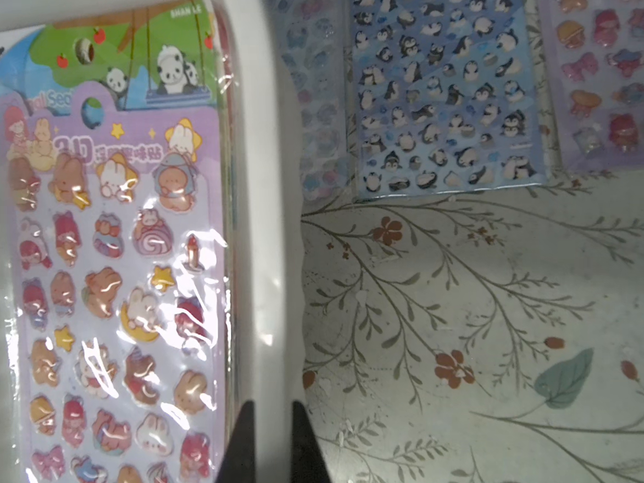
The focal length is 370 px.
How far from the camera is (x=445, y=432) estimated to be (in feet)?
0.69

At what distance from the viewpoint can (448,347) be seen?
0.698 ft

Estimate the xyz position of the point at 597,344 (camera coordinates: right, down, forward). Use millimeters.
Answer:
(132, 45, 202)

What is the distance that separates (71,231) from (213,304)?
0.06 metres

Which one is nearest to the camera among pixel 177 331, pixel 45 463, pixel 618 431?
pixel 177 331

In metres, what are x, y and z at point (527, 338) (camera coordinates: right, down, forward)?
(0.103, 0.045, 0.207)

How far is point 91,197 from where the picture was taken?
0.12 m

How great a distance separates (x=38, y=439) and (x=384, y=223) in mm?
189

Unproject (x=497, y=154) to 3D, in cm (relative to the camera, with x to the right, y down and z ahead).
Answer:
(9.4, -4.6, 21.3)

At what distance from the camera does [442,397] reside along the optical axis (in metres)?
0.21

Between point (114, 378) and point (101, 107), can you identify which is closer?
point (101, 107)

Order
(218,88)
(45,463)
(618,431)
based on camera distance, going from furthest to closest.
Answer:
1. (618,431)
2. (45,463)
3. (218,88)

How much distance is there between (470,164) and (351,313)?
10.3 centimetres

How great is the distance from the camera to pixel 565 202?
0.680ft

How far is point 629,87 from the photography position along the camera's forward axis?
0.20 metres

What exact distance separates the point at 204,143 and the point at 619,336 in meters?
0.21

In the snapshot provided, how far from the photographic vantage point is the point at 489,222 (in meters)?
0.21

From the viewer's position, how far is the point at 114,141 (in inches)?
4.32

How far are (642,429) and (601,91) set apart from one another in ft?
0.51

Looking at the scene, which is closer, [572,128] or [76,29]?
[76,29]

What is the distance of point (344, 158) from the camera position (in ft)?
0.74

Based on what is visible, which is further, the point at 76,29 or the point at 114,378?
the point at 114,378

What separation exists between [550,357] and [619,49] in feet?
0.50
